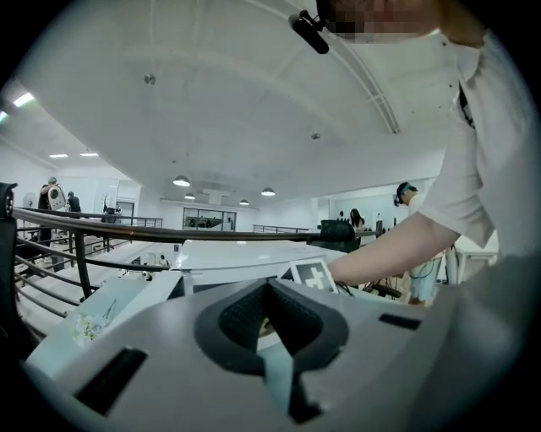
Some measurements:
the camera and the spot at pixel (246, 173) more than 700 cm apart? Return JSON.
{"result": false}

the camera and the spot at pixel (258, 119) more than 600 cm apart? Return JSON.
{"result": false}

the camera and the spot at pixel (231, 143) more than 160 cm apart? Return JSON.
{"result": true}

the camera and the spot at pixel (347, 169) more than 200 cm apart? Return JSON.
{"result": true}

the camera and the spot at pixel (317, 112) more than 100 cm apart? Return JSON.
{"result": true}

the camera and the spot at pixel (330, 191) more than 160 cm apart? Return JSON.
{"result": true}

